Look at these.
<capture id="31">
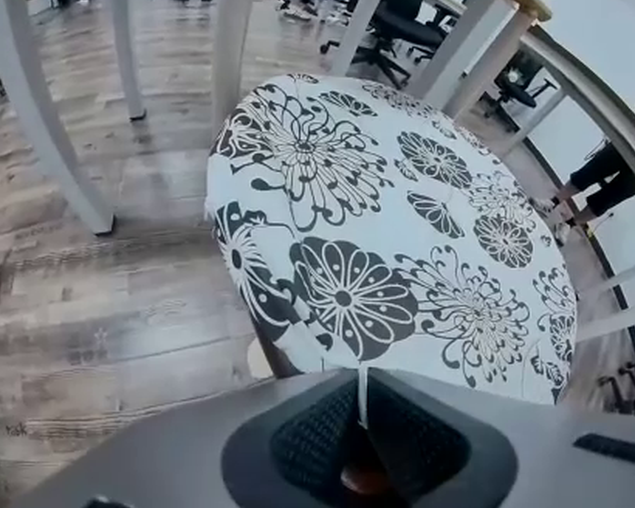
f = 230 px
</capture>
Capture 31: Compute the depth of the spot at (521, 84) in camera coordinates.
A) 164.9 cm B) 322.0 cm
A
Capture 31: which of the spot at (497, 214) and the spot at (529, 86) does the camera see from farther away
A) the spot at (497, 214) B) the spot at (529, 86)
B
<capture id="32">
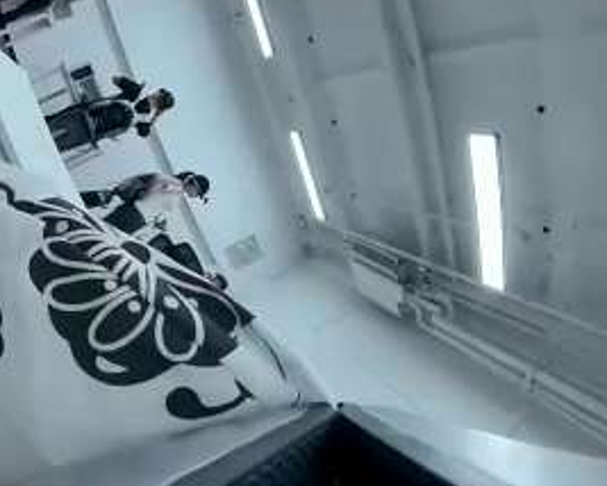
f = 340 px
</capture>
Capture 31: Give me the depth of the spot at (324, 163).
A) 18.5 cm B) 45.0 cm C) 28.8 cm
A
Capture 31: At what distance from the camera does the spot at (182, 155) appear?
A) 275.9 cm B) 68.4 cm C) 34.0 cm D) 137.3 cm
B
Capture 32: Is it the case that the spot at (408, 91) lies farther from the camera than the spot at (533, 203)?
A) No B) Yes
B
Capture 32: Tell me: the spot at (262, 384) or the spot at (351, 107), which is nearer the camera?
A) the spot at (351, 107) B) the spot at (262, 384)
B
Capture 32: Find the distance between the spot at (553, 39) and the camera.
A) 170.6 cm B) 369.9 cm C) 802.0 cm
A
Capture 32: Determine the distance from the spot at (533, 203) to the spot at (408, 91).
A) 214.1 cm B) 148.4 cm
B
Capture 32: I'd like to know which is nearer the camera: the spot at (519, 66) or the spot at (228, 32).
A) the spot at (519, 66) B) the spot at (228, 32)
A
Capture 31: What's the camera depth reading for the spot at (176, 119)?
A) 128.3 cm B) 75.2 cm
B
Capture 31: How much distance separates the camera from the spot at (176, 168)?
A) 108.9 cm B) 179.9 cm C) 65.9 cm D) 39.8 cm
C
